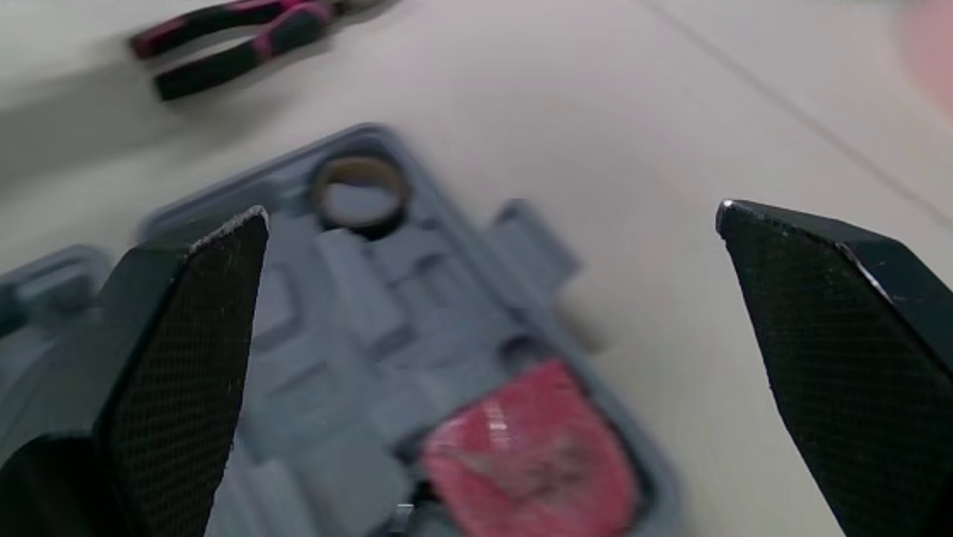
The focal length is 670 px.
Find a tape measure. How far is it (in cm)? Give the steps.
Position in the image: (530, 479)
Edge pixels: (463, 531), (612, 428)
Size in the image = sqrt((612 - 463)**2 + (531 - 428)**2) = 181 px
True size ~ 5.7 cm
Depth = focal length * true size / size in the image = 670 * 5.7 / 181 = 21.1 cm
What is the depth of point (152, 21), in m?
0.391
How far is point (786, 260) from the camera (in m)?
0.083
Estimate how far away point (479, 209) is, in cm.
30.0
